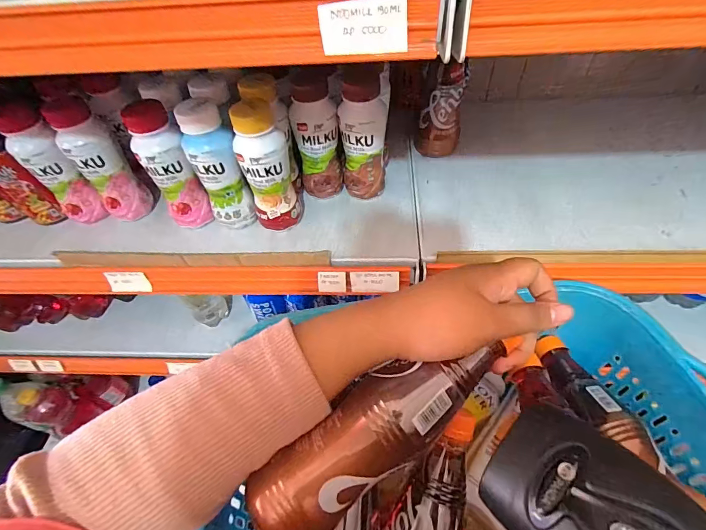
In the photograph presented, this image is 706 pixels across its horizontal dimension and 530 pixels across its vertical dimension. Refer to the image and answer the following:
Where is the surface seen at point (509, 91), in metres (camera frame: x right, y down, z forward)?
(0.255, -0.282, 0.593)

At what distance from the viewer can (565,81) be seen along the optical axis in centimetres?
59.9

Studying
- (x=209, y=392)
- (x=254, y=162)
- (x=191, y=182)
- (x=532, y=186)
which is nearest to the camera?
(x=209, y=392)

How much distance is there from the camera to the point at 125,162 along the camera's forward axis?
1.398 feet

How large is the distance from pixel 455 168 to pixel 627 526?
426 mm

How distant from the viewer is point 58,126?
38.2cm

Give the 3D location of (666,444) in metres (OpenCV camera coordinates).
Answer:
(0.262, 0.150, 0.303)

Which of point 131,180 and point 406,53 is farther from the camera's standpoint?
point 131,180

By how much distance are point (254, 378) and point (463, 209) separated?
327 millimetres

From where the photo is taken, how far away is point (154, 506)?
194 mm

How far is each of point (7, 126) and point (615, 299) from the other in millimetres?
606

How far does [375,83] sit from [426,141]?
0.156 m

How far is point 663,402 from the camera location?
0.305 m

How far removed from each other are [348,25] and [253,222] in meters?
0.274

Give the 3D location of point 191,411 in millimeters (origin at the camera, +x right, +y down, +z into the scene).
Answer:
(-91, 82, 205)

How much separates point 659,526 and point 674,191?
17.93 inches

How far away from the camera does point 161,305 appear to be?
74.6 centimetres

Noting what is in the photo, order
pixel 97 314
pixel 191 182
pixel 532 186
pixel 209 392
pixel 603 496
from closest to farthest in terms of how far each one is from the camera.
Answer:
pixel 603 496 → pixel 209 392 → pixel 191 182 → pixel 532 186 → pixel 97 314

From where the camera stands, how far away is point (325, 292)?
417 millimetres

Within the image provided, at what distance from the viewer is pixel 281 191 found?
397 mm

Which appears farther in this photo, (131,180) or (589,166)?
(589,166)

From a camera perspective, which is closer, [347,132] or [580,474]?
[580,474]

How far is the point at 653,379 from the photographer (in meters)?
0.312
